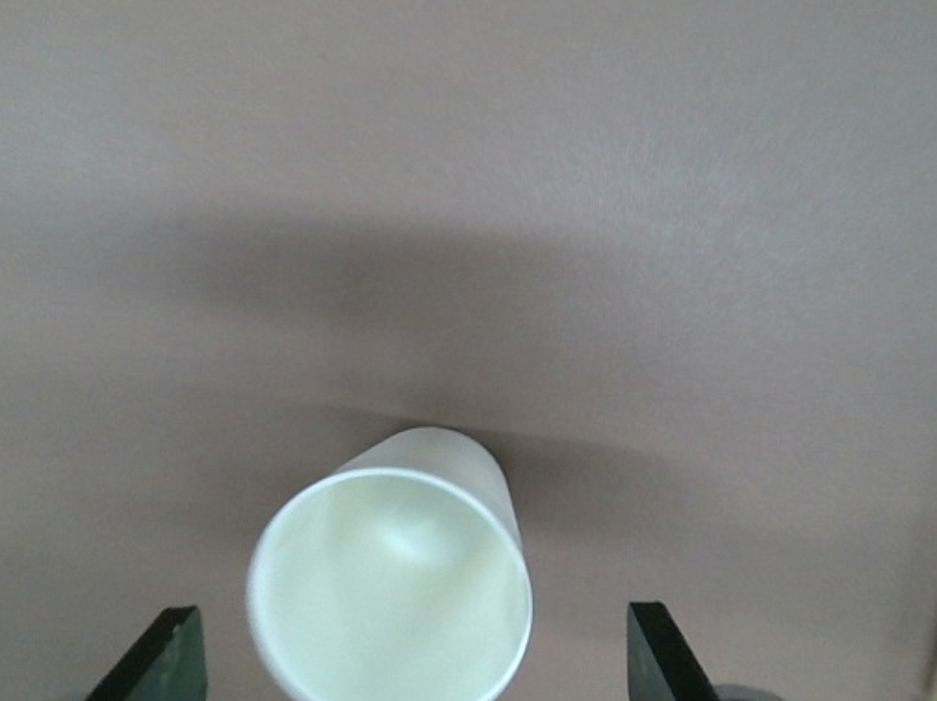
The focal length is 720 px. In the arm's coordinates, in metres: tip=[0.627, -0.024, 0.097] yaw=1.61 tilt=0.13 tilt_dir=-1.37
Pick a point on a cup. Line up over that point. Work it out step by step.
Cup: at (431, 540)
Spot straight below the gripper: (464, 479)
Offset right in the image ≈ -0.011 m
Offset up in the image ≈ -0.022 m
Image right, in the arm's axes = (cos(yaw), sin(yaw)) = (cos(1.61), sin(1.61)) = (-0.039, 0.999)
Image up, in the arm's axes = (-sin(yaw), cos(yaw)) = (-0.999, -0.039)
Move = offset right * image right + offset up * image up = -0.011 * (-0.039, 0.999) + (-0.022) * (-0.999, -0.039) = (0.022, -0.010) m
Goal = tip + move = (0.627, -0.024) + (0.022, -0.010) = (0.649, -0.034) m
Distance to move = sqrt(0.022^2 + (-0.010)^2) = 0.024 m
Lined up already (within 0.02 m)? 0.024 >= 0.02, so no
